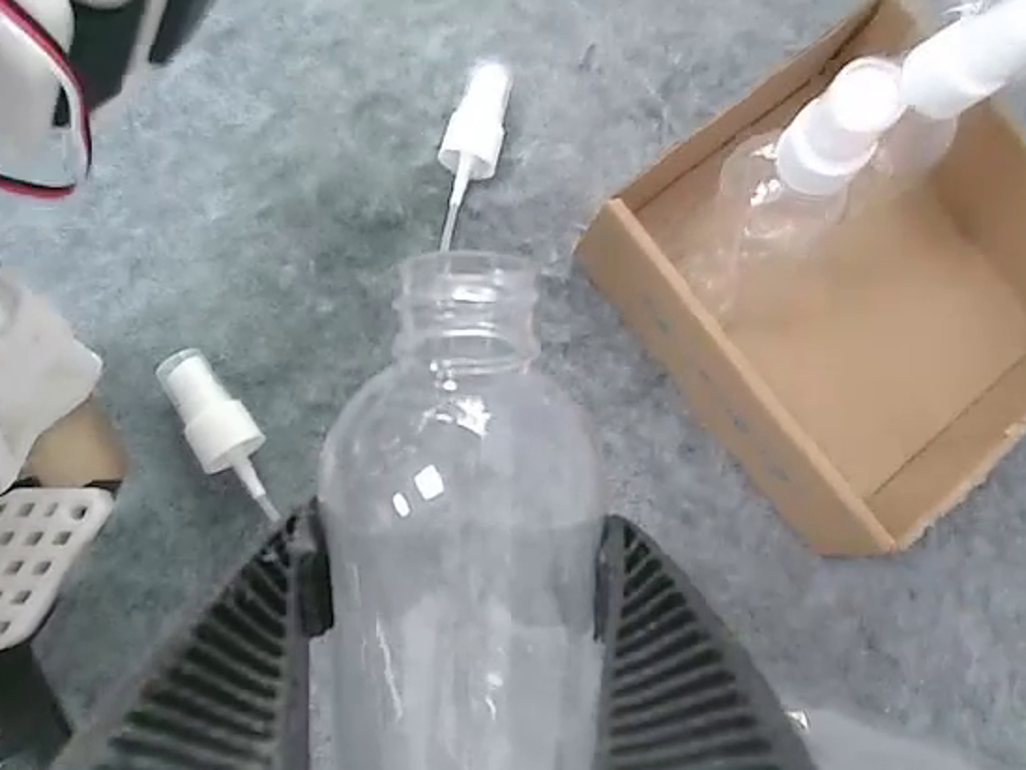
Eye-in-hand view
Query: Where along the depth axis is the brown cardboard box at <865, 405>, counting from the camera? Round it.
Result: 35 centimeters or so.
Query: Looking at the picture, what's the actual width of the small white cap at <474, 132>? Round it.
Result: The small white cap at <474, 132>: about 2 centimeters.
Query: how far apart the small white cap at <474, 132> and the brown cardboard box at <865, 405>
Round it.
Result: They're about 19 centimeters apart.
